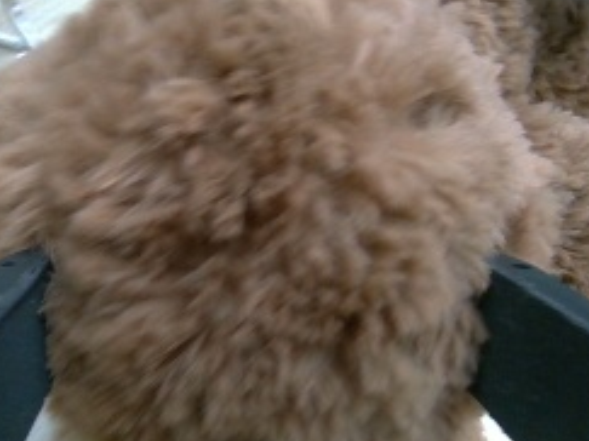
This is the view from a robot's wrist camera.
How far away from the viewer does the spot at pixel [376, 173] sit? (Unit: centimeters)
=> 8.5
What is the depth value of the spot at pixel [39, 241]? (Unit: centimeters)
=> 8.7
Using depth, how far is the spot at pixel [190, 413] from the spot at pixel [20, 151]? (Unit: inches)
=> 2.2
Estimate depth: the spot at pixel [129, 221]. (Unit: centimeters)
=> 8.1
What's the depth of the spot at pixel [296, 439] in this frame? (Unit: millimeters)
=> 84
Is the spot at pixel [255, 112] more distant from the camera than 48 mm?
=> yes
